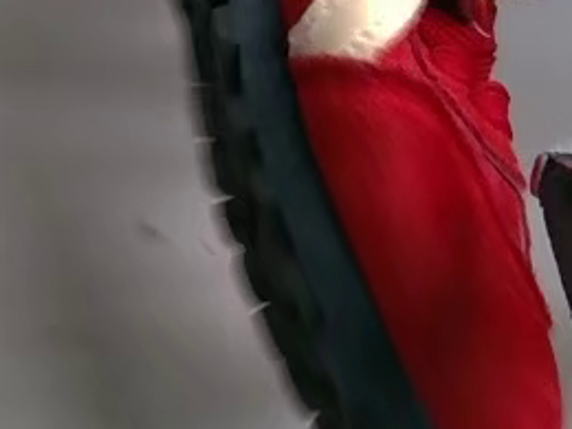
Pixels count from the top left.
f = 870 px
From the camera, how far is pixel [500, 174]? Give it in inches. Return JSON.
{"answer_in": 4.7}
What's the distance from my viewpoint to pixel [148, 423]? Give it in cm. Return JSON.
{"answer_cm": 21.0}
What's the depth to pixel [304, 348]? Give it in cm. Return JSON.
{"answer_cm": 11.5}
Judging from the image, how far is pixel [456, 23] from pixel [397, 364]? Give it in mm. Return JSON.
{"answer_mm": 53}
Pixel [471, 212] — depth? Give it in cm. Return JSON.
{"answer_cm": 11.4}
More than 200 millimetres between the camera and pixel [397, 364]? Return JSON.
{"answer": false}
